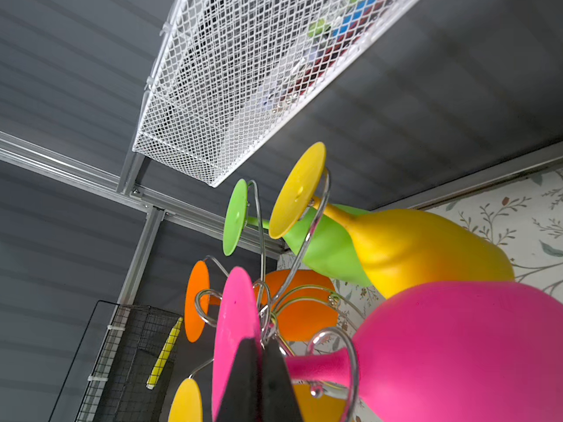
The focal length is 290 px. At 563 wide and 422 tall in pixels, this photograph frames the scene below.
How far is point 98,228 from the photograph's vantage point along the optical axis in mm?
671

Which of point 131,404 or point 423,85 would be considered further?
point 131,404

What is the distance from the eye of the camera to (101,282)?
651 mm

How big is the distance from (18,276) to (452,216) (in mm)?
811

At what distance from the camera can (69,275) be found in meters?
0.620

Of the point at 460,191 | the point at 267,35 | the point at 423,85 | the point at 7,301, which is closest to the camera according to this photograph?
the point at 267,35

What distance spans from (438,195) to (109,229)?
700 millimetres

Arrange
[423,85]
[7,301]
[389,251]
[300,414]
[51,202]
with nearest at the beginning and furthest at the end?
1. [300,414]
2. [389,251]
3. [423,85]
4. [7,301]
5. [51,202]

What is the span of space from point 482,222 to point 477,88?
0.180m

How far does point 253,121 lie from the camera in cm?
27.5

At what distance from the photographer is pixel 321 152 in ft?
0.679

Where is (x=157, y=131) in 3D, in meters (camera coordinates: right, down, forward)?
(-0.126, -0.076, 0.284)

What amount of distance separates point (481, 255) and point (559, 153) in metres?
0.291

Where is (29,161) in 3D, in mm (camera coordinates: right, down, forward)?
(-557, -103, 604)

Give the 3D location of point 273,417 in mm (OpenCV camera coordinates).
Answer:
(-2, 41, 67)

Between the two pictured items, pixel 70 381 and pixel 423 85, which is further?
pixel 70 381

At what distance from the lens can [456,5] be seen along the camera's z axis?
0.890 feet

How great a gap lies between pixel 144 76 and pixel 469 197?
505 mm

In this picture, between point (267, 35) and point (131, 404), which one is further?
point (131, 404)

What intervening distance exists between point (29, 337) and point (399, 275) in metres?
0.697

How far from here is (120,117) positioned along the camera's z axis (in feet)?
1.583

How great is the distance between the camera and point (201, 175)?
351mm

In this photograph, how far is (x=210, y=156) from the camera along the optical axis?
0.313 meters
